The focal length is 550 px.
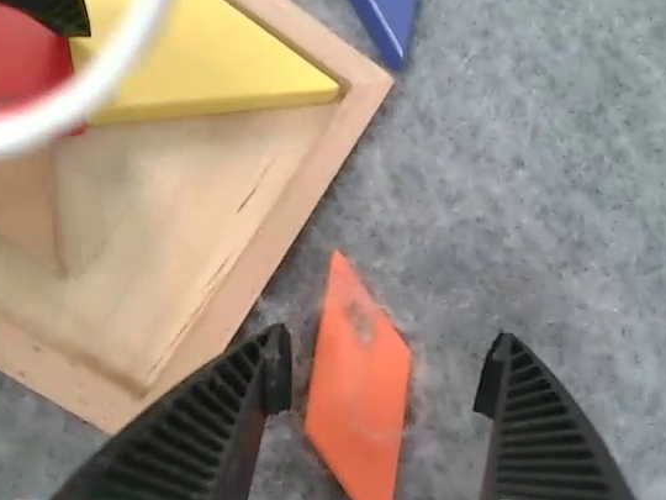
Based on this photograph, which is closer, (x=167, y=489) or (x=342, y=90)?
(x=167, y=489)

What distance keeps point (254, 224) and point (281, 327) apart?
38 mm

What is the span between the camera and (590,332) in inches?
6.96

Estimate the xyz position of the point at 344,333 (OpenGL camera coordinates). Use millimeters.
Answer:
(3, -22, -145)

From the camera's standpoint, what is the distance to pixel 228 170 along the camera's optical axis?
0.154 metres

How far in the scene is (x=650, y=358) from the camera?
18.1 cm

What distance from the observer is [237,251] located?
150 mm

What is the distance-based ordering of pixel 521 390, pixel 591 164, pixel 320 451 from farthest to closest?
pixel 591 164 > pixel 320 451 > pixel 521 390

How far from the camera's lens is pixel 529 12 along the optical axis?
19.5 cm

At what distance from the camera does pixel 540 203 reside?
181mm

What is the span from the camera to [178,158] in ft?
0.494

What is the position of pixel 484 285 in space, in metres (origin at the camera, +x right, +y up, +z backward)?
(0.046, -0.011, -0.170)

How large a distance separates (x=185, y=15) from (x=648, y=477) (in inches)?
7.58

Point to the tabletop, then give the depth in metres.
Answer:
[565,143], 0.189 metres

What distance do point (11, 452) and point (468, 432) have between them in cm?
11.8

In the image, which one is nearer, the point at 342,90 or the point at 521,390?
the point at 521,390

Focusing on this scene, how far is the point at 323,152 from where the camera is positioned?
16.0 centimetres

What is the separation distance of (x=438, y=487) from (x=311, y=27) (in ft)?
0.443
